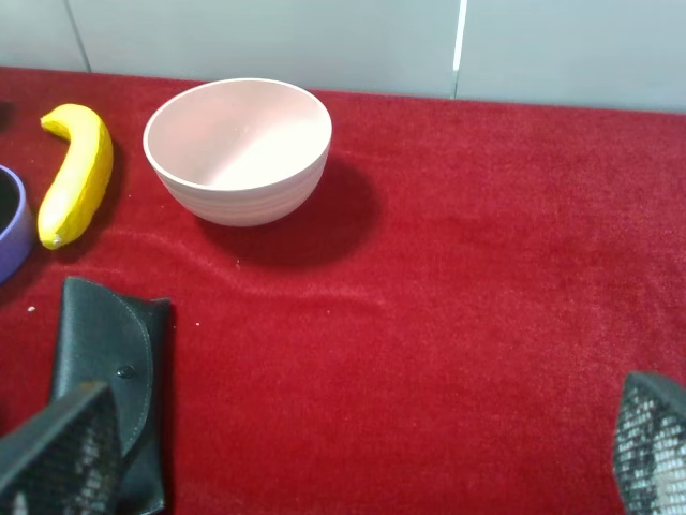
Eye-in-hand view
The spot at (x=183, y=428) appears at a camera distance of 41.6 cm.
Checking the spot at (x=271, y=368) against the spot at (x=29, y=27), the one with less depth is the spot at (x=271, y=368).
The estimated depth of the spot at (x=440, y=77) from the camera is 68.6 cm.
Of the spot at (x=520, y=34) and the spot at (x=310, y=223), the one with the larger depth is the spot at (x=520, y=34).
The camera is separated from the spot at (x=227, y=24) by 68.0 cm.
